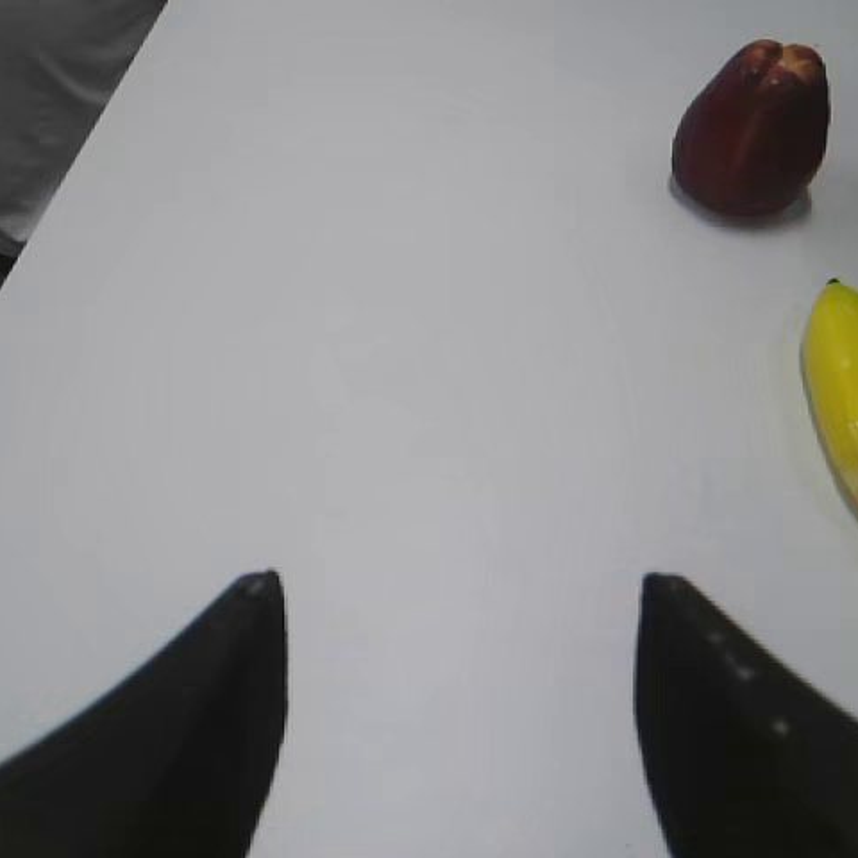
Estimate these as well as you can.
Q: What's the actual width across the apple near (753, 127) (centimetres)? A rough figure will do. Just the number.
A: 6
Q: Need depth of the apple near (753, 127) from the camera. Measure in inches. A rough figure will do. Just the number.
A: 15
